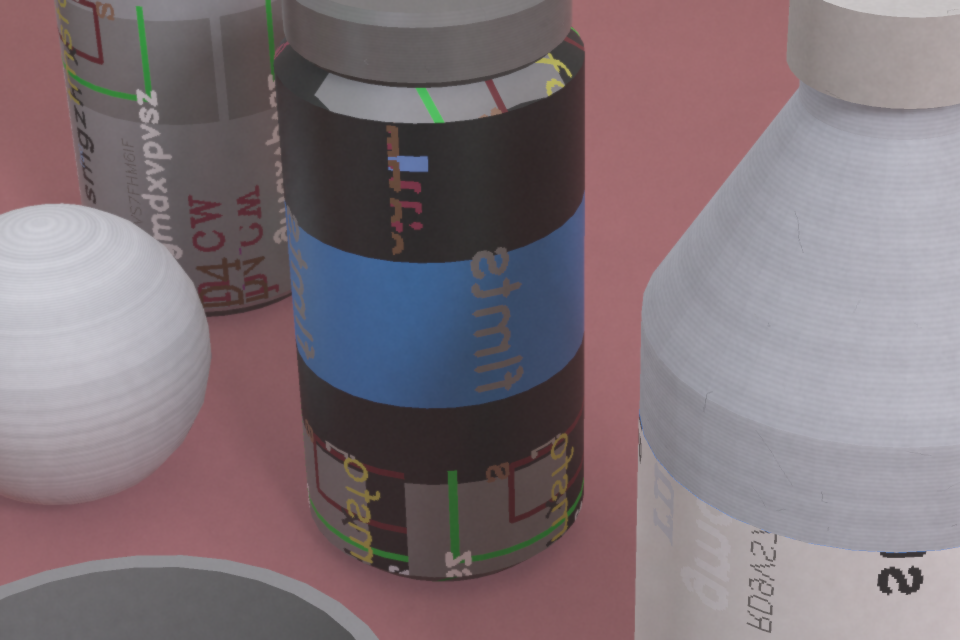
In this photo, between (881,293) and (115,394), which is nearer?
(881,293)

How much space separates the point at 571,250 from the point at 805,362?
0.473ft

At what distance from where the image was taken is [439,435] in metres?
0.437

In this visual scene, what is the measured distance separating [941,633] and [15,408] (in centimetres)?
21.7

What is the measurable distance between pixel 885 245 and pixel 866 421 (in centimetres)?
2.4

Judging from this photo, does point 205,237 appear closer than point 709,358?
No

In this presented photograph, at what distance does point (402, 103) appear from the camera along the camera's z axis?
1.315 feet

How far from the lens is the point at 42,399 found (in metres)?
0.450

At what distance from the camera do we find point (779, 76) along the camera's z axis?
0.671 m

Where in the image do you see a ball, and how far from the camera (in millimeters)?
[92, 354], 451 millimeters

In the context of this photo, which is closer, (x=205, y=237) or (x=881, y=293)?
(x=881, y=293)

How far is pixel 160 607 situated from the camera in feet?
1.120

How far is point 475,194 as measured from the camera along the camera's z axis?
409mm

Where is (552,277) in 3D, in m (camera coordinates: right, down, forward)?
(0.014, -0.008, 0.430)

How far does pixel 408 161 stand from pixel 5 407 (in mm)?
108

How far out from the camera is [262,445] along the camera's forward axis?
50.9 cm

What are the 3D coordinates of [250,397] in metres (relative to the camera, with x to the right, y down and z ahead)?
(-0.056, 0.019, 0.526)

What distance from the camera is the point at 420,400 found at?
17.02 inches
